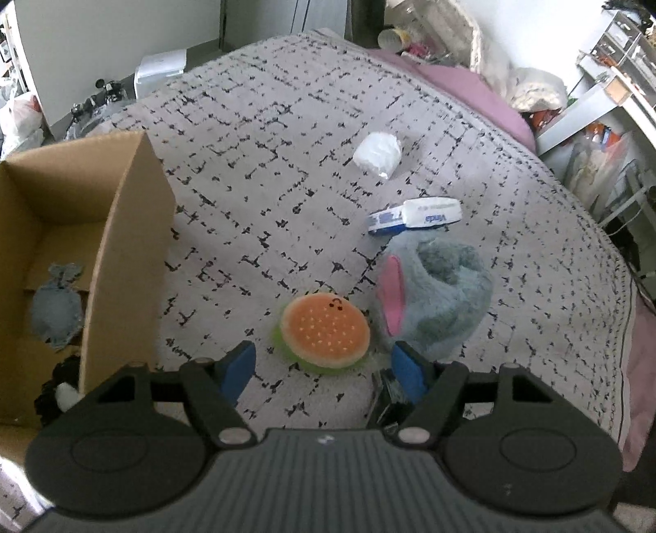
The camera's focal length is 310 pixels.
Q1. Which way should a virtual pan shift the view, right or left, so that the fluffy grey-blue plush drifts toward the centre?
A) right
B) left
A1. A

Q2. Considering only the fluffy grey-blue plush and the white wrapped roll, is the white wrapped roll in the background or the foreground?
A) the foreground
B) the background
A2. B

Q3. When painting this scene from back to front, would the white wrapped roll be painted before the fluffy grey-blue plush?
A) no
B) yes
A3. B

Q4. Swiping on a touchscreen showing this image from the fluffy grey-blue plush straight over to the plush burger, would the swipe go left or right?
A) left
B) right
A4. A

